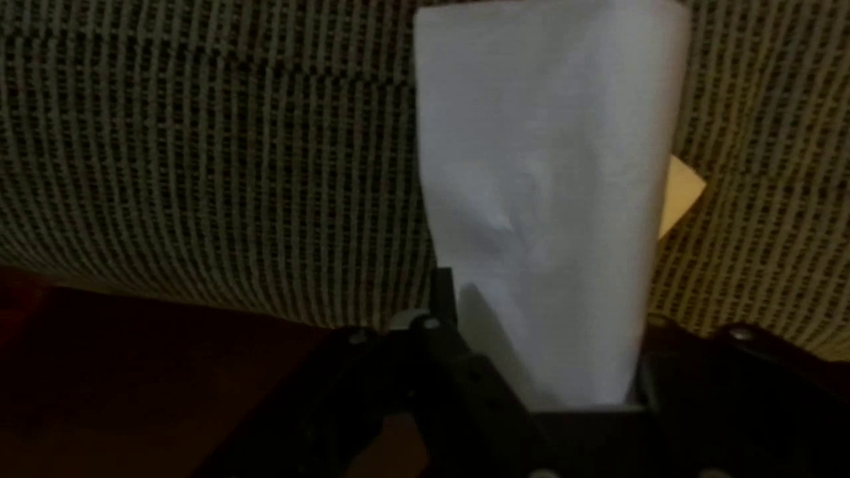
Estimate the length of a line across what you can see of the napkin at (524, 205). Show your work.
Actual size ≈ 6.8 cm
Edge pixels: (424, 205), (661, 205)
Apparent size = 661 - 424 = 237 px
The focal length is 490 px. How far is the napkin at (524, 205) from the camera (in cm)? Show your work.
Distance = focal length * actual size / apparent size = 490 * 6.8 / 237 = 14.1 cm
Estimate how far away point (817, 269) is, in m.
0.171
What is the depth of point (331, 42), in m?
0.154
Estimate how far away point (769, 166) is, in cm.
16.5
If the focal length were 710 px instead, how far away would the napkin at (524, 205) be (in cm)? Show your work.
Distance = focal length * actual size / apparent size = 710 * 6.8 / 237 = 20.4 cm
